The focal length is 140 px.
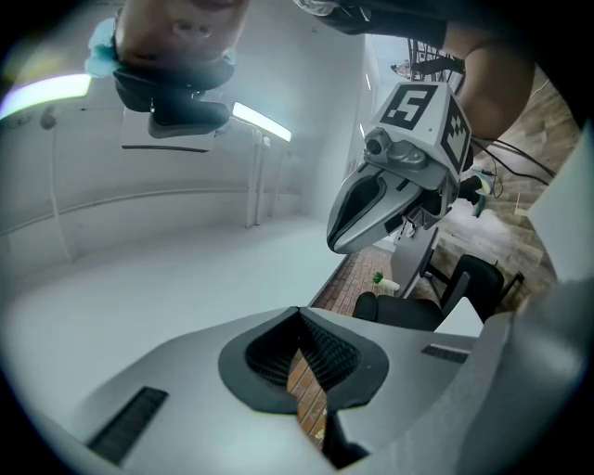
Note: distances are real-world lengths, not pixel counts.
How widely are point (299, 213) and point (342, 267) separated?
7.157ft

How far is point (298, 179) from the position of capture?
3081mm

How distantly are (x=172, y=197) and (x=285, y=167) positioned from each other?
2.036 meters

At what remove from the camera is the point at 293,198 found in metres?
3.246

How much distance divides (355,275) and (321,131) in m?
3.378

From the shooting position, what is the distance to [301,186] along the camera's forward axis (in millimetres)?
3291

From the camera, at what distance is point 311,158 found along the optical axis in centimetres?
312.4

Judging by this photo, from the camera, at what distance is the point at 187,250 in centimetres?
112.6

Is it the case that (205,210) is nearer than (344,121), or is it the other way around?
(205,210)

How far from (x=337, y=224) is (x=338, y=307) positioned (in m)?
1.130

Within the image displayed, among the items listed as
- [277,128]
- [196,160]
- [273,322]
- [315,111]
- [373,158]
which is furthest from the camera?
[315,111]

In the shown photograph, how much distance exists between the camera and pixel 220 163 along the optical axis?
1746 millimetres

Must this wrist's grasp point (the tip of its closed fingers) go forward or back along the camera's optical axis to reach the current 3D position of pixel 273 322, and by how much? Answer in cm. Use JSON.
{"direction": "back", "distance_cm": 2.6}

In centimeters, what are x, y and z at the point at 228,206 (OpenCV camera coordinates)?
(-100.7, -48.0, 192.8)

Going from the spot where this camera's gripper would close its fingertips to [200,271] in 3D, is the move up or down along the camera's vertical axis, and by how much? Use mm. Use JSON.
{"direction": "down", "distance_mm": 195}

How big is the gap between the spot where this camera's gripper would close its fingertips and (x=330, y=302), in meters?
1.142

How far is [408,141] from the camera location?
9.5cm

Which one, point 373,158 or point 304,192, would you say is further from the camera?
point 304,192

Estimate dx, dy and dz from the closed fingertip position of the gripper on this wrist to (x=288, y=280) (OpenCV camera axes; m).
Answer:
(-0.076, 0.276, 0.962)

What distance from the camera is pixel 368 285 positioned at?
4.692ft

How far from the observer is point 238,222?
212.8cm

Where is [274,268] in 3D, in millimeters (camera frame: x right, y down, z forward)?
(-195, 258, 1185)

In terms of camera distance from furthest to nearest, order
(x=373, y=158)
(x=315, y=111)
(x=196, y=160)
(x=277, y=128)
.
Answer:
(x=315, y=111) > (x=277, y=128) > (x=196, y=160) > (x=373, y=158)

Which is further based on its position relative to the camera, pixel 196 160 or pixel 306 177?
pixel 306 177

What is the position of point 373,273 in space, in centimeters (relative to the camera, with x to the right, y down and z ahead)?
(101.3, 45.7, 169.3)

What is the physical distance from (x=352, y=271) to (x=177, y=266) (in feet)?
5.921

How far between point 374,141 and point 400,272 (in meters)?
1.790
